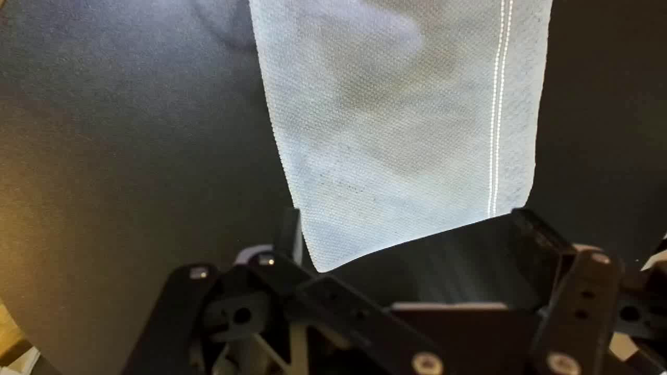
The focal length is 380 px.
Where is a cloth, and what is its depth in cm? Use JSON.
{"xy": [404, 78], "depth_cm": 44.0}
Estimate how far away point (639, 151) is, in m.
0.56
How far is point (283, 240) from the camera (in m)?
0.13
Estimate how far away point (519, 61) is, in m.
0.44
